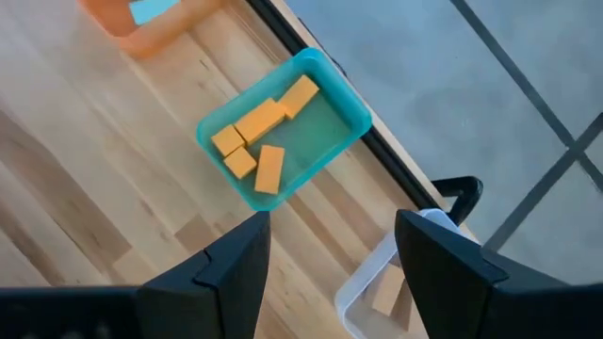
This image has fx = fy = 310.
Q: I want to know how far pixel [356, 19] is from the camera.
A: Roughly 1565 millimetres
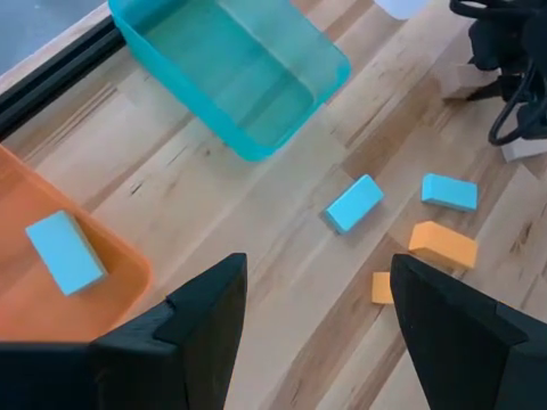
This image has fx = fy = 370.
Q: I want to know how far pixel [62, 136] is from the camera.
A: Roughly 335 millimetres
